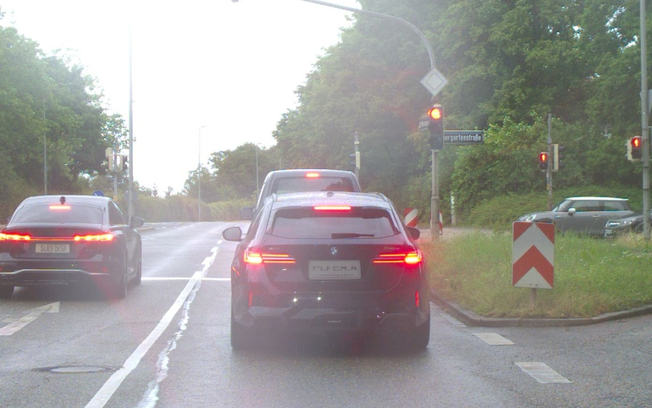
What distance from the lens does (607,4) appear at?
62.9 meters

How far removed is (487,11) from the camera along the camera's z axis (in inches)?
2772

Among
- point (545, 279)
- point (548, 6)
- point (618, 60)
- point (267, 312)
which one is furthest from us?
point (548, 6)

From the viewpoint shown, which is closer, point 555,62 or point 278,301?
point 278,301

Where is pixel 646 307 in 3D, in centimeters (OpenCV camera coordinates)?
(383, 123, 1919)

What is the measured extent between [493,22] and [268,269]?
58050 mm

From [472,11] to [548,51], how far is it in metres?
4.37

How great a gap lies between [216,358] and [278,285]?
0.88 m

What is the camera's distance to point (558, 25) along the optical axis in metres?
72.3

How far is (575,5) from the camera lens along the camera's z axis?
6960 cm

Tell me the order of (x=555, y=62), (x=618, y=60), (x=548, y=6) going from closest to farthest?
(x=618, y=60), (x=555, y=62), (x=548, y=6)

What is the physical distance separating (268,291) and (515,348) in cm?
264

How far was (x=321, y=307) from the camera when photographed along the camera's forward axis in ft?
47.4

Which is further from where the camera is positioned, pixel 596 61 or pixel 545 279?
pixel 596 61

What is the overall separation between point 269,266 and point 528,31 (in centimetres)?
5559

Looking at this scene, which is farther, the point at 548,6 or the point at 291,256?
the point at 548,6

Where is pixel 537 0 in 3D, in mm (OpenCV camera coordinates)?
(9025, -8630, 68805)

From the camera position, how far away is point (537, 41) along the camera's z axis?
68758 mm

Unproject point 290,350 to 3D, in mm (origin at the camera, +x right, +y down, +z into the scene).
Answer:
(-327, 1329, 14678)

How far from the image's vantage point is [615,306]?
18.6 m

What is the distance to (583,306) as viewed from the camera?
18.2 m

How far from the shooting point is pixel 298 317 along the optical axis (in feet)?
47.3

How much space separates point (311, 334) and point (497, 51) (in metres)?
56.3
